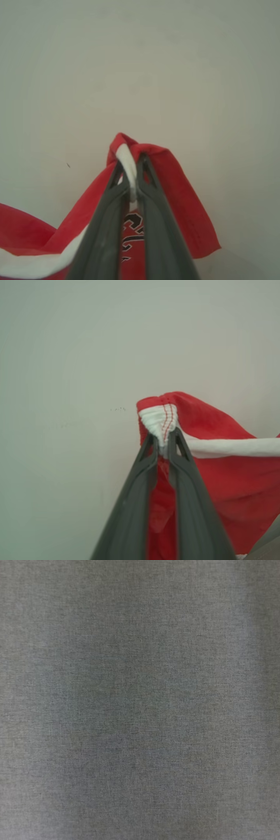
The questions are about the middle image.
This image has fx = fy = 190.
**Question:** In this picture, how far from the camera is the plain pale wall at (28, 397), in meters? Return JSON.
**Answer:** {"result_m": 0.201}

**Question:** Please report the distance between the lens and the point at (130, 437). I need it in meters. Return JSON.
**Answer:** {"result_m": 0.248}

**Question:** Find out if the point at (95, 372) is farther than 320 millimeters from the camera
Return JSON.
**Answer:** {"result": false}

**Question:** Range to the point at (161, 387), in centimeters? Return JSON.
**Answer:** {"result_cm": 24.4}

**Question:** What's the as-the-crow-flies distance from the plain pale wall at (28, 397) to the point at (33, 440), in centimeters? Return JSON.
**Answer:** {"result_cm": 4.7}

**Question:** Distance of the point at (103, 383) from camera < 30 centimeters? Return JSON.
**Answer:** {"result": true}

